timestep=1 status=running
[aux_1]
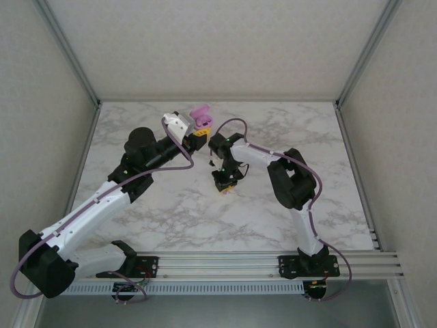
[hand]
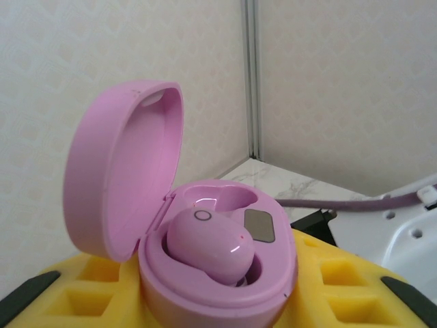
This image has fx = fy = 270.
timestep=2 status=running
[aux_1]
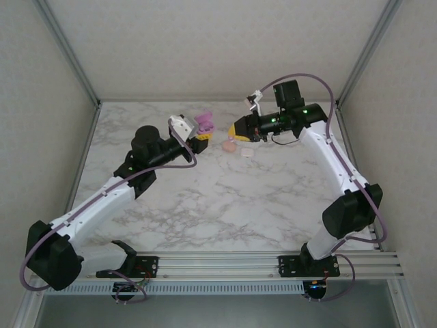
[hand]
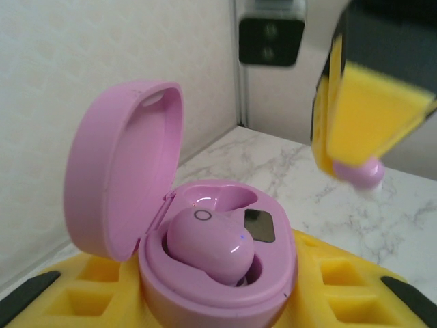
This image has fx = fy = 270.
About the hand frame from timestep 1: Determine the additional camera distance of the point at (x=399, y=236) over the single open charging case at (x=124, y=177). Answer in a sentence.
The depth of the point at (x=399, y=236) minus the depth of the single open charging case at (x=124, y=177) comes out to 81 millimetres.
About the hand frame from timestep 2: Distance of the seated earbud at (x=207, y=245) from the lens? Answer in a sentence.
The seated earbud at (x=207, y=245) is at a depth of 56 millimetres.
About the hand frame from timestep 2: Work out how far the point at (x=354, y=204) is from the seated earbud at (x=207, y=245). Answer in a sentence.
A string stretched from the point at (x=354, y=204) to the seated earbud at (x=207, y=245) would measure 557 millimetres.
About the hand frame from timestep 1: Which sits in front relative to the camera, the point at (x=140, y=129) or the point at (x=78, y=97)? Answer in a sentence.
From the camera's viewpoint, the closer of the point at (x=140, y=129) and the point at (x=78, y=97) is the point at (x=140, y=129).
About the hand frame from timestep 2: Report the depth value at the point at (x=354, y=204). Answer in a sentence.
In camera coordinates, the point at (x=354, y=204) has a depth of 534 millimetres.
